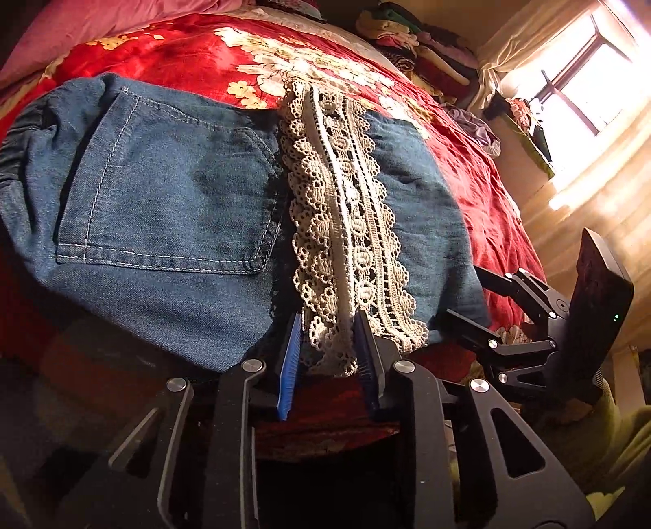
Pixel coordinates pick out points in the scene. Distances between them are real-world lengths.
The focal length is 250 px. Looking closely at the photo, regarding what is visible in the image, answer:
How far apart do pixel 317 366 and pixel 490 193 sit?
0.434 meters

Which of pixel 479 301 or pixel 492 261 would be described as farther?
pixel 492 261

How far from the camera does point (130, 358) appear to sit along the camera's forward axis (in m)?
0.071

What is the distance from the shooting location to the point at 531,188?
46.86 inches

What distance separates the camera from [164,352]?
2.96 inches

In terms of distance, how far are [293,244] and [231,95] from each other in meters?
0.159

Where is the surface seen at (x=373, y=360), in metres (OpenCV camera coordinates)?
(0.017, 0.036, 0.082)

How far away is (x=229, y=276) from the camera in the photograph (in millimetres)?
107

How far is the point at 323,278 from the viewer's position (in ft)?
0.404

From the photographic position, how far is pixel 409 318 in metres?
0.148

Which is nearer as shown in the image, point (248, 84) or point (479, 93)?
point (248, 84)

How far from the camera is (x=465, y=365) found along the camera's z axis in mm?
202

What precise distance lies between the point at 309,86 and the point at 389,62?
1108 millimetres

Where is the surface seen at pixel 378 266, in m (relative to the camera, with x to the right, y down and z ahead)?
(0.031, 0.004, 0.143)

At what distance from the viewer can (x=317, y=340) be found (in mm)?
110

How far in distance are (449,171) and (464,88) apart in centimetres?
183.5

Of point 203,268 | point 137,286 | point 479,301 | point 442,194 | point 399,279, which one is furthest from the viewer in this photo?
point 442,194
